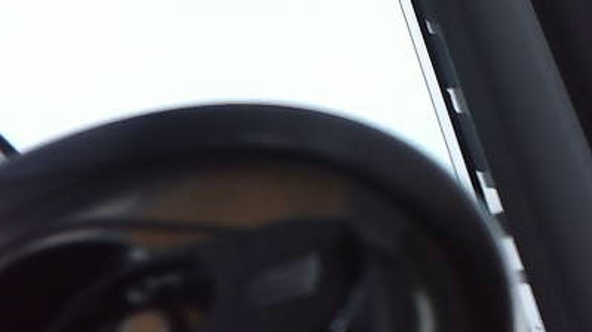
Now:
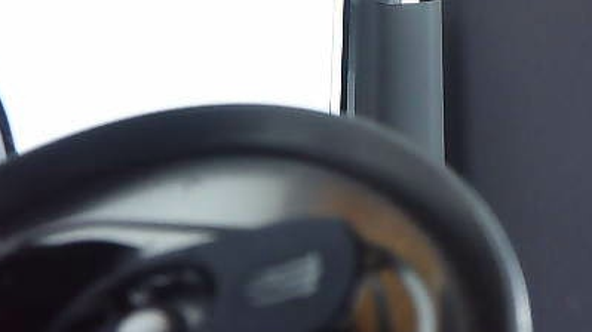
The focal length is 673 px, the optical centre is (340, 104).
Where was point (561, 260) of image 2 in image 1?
out of view
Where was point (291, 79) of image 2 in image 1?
[369, 53]
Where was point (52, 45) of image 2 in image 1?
[120, 99]
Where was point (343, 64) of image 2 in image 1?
[419, 21]
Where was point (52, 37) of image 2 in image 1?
[117, 93]
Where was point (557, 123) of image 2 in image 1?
out of view
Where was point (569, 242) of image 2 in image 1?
out of view
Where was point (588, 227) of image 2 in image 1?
out of view
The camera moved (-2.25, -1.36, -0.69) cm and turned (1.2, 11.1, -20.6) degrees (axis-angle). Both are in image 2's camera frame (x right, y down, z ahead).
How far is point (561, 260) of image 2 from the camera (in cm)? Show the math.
Match in image 1: out of view, so can't triangulate
Estimated depth ~ 50.6 cm
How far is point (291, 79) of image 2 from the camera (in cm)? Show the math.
Match in image 1: (369, 53)
Lens distortion: small
Corrected for the turn = (369, 53) rotated by (-1.2, -11.1, 20.6) degrees = (255, 57)
Shift in x = 255 - 291 = -36 px
Pixels from centre = 255 - 340 = -85 px
Depth = (focal length * move right - pixels from centre * move ahead) / shift = (673 * (-2.25) - (-85) * (-0.69)) / (-36) = (-1514.25 - 58.65) / (-36) = -1572.9 / (-36) = 43.7 cm
